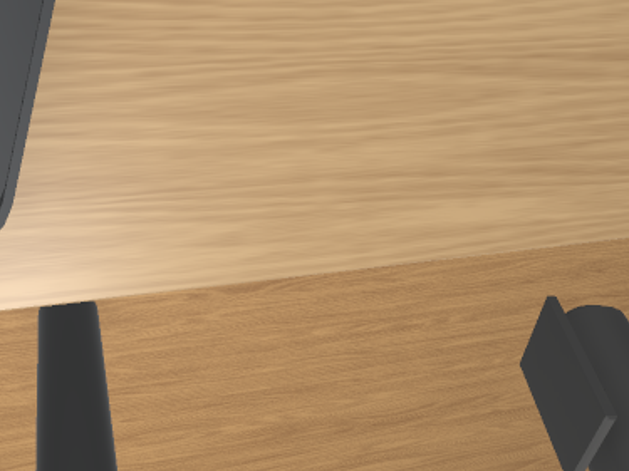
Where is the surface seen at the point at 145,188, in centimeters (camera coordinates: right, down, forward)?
(-7.5, -2.1, 29.6)

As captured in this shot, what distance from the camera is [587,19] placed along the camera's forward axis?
33.5 cm

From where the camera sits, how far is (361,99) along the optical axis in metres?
0.313

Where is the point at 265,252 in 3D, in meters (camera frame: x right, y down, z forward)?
(-0.024, 0.008, 0.333)

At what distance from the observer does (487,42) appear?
1.058 feet

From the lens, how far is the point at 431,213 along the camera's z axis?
35.7cm

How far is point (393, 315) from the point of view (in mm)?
1253

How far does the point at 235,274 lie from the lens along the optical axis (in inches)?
13.12

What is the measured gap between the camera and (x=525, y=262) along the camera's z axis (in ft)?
4.269

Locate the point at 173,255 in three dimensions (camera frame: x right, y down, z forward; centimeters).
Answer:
(-6.6, 1.0, 31.7)

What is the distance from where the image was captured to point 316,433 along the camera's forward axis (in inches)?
52.14

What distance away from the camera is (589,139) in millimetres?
370
